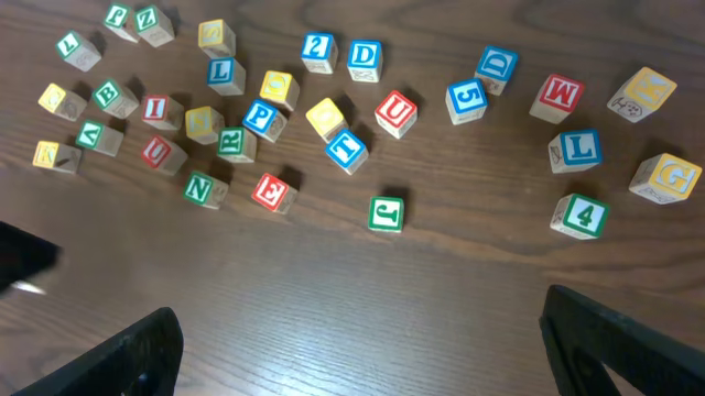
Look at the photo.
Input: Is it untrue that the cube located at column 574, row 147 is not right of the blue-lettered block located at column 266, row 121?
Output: Yes
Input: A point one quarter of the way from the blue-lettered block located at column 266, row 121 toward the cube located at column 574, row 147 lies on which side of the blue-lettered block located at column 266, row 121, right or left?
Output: Right
